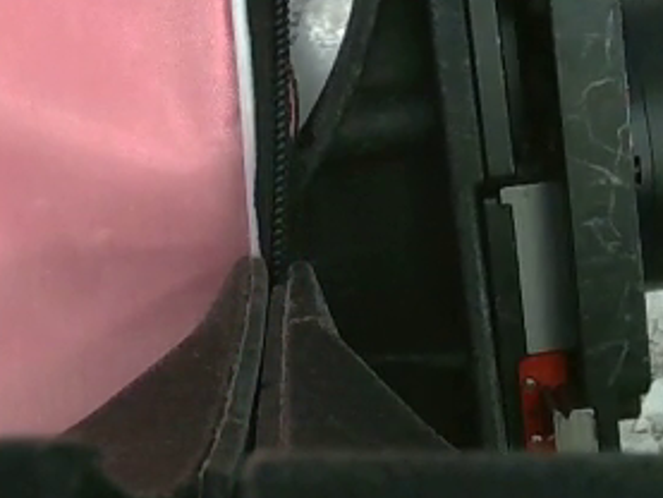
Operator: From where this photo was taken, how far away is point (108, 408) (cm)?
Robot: The camera is 9.1 centimeters from point (108, 408).
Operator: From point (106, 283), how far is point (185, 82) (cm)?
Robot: Best guess: 3.3 centimeters.
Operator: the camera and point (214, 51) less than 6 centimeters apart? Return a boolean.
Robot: false
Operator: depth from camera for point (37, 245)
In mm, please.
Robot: 146 millimeters, roughly.
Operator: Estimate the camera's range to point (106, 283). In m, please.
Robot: 0.146 meters, roughly.
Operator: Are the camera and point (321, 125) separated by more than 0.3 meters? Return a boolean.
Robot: false
